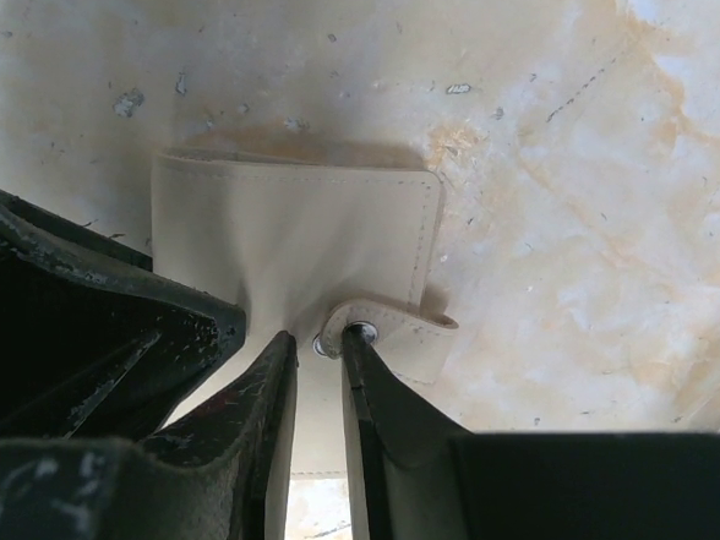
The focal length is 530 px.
which farther point (570, 126) or point (132, 413):
point (570, 126)
estimated depth of point (228, 145) (inches):
6
range to point (615, 218) (inches):
6
point (205, 282) range from camera (inches):
5
point (32, 448) or point (153, 17) farther away:
point (153, 17)
distance from point (228, 145) to point (570, 126) (inches):
4
